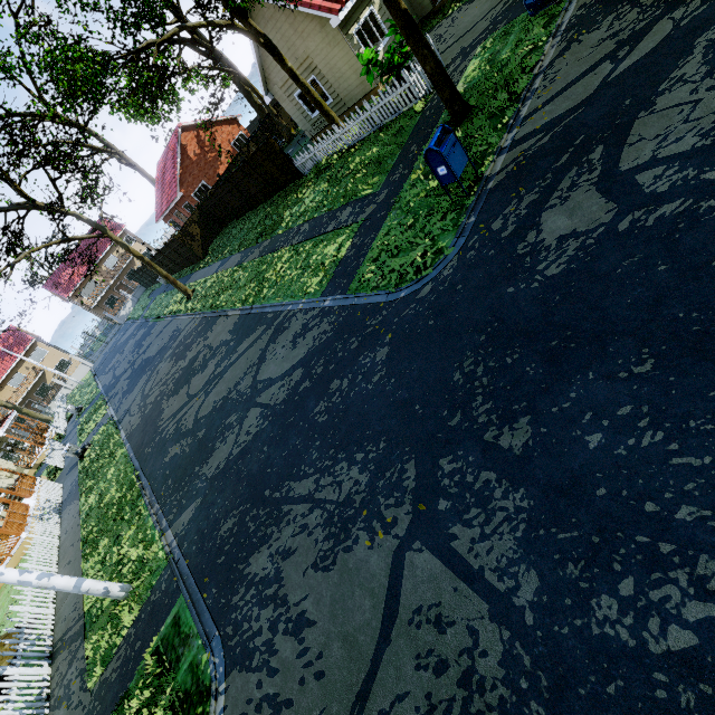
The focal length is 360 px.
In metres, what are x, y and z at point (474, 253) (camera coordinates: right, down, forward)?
(2.12, -1.90, 6.49)

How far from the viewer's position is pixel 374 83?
648 inches

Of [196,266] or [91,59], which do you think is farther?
[196,266]

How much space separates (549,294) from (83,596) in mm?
13595

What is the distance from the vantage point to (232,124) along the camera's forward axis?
35.8 metres

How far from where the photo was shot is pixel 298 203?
16359mm

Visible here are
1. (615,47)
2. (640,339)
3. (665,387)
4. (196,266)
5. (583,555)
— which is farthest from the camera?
(196,266)

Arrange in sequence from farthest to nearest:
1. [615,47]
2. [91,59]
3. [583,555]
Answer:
[91,59], [615,47], [583,555]

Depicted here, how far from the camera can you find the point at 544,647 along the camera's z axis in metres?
3.08

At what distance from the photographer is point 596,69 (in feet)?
22.8

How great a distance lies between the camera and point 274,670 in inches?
186

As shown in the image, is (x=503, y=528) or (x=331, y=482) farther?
(x=331, y=482)

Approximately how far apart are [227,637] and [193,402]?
26.8 feet

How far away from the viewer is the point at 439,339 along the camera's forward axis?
592 cm

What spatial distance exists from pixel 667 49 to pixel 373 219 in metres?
6.43

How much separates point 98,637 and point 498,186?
43.2 ft

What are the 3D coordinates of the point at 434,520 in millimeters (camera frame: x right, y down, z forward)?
(931, 1977, 4348)

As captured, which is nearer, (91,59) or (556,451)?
(556,451)

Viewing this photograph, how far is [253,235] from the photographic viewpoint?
1934 centimetres

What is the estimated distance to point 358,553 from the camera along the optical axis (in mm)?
4816

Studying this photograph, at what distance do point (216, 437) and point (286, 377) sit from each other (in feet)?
9.27

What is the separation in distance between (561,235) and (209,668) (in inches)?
335

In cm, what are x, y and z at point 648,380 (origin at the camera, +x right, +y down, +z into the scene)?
(294, 23, 361)
